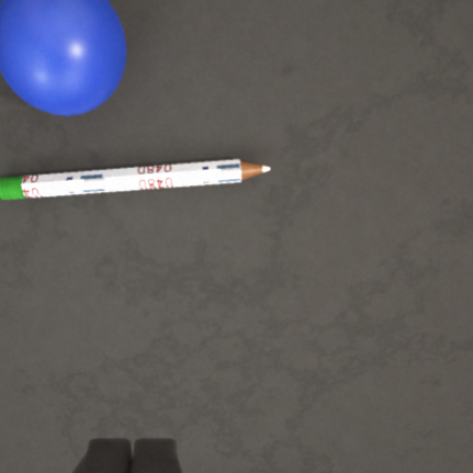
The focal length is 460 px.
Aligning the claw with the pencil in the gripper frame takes 0.01 m left and 0.03 m up.
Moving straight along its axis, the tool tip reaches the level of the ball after 0.07 m.
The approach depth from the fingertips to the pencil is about 0.10 m.
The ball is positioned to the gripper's left.
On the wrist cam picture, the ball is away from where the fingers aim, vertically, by 0.07 m up.
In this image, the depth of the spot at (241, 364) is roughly 0.22 m.
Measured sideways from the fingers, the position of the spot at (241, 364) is 0.04 m right.
